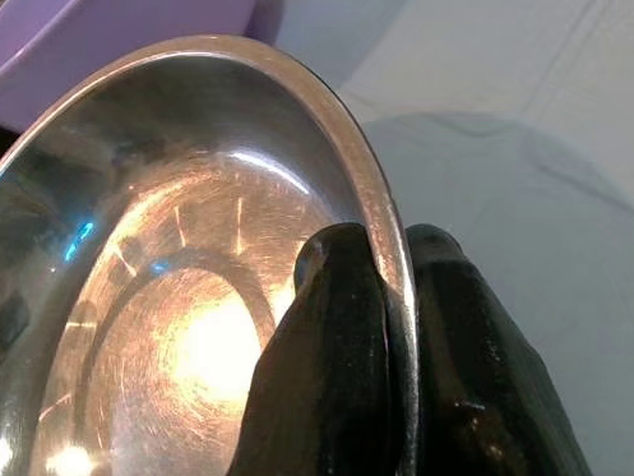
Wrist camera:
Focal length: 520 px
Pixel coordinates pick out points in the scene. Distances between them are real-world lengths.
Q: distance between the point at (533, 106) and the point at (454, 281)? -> 0.085 metres
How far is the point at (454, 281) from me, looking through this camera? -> 0.069 metres
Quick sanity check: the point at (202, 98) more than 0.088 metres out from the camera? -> yes
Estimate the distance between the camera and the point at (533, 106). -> 0.132 metres
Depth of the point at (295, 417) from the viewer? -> 0.058 metres
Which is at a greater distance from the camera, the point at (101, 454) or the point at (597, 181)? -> the point at (101, 454)
